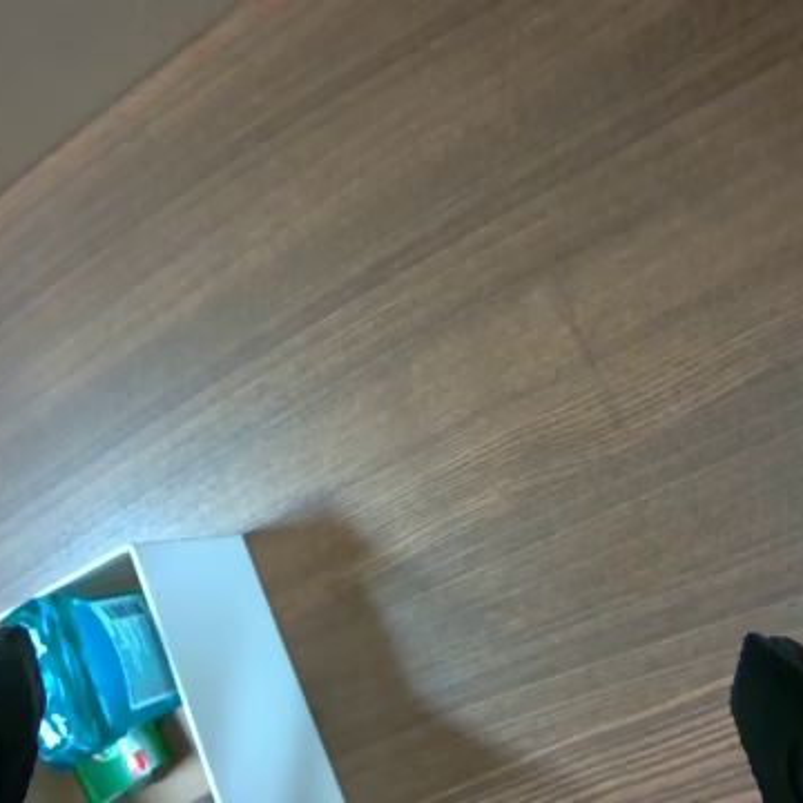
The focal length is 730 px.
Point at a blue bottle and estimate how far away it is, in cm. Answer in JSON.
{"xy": [108, 679], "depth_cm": 34.0}
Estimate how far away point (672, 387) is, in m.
0.370
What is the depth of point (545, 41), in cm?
41.7
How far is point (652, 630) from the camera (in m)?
0.359
